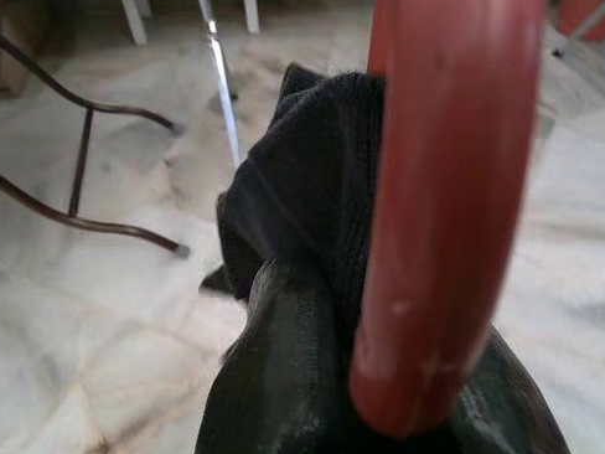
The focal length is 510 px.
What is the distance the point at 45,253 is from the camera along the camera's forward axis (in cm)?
105.8

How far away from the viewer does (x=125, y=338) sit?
0.91 metres

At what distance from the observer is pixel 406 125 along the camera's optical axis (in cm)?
5.4

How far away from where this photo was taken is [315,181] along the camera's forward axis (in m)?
0.09

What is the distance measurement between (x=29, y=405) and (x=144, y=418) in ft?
0.65

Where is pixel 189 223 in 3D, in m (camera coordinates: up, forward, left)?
(0.007, 1.100, 0.247)

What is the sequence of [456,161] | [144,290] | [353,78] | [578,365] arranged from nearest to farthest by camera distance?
[456,161] < [353,78] < [578,365] < [144,290]

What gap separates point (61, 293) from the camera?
0.98 m

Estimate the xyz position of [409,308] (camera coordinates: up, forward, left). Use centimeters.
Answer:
(-1.0, 6.0, -1.3)

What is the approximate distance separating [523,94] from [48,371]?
973 mm

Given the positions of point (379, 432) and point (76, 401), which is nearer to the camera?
point (379, 432)

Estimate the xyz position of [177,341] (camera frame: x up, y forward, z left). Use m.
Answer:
(-0.204, 0.895, 0.222)

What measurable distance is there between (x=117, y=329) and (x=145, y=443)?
0.23m

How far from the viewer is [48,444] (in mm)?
784

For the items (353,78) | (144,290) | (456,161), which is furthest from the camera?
(144,290)

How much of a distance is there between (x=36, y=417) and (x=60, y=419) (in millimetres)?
40

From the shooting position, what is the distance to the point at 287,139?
91 mm

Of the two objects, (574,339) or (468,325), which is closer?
(468,325)

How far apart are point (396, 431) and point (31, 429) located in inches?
35.76

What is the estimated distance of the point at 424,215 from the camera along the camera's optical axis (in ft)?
0.18

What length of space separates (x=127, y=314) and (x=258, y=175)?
2.987 feet

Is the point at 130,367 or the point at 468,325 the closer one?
the point at 468,325

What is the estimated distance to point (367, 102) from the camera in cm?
7.4
